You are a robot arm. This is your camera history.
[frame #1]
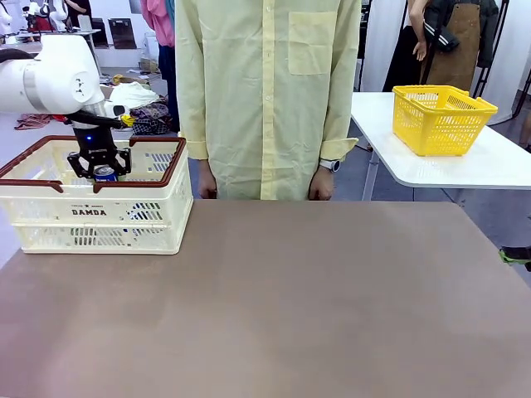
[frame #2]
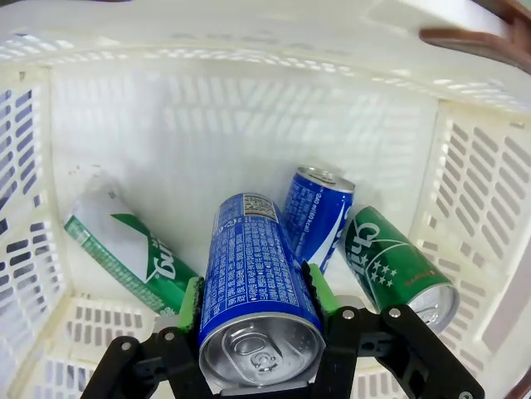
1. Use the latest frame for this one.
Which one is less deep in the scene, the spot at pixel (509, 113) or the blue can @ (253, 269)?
the blue can @ (253, 269)
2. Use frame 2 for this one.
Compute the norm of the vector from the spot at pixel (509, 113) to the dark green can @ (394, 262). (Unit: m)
around 0.139 m
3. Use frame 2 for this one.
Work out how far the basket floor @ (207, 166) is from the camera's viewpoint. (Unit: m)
around 0.247 m
